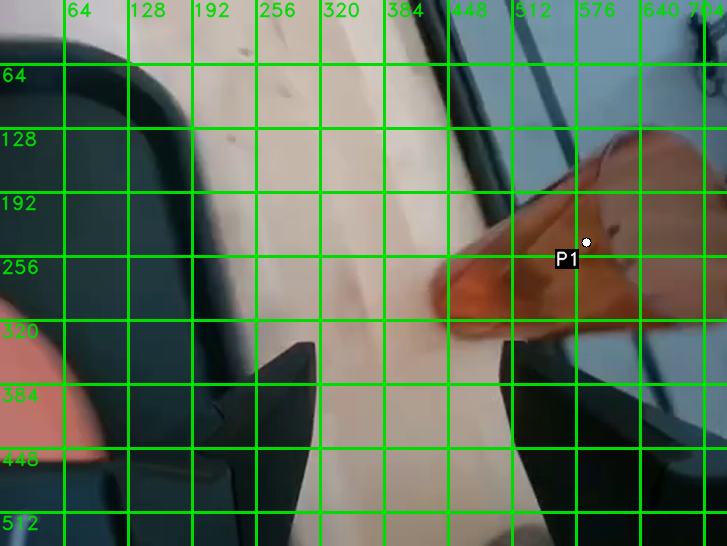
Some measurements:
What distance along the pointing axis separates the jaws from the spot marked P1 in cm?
roughly 10.3 centimeters
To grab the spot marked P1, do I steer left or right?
right
